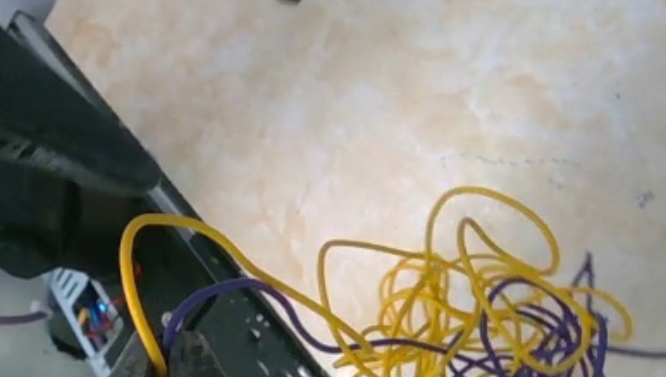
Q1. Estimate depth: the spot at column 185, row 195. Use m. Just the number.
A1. 0.507

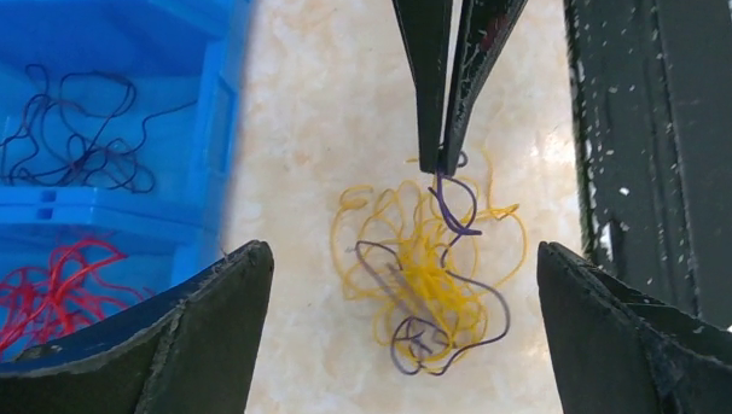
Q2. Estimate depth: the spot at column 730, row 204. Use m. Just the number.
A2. 0.336

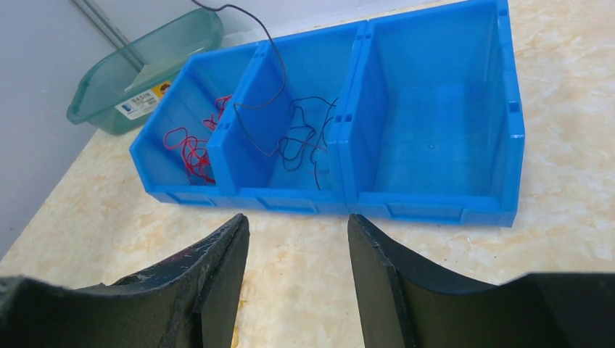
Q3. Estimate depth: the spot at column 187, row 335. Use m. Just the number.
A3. 0.070

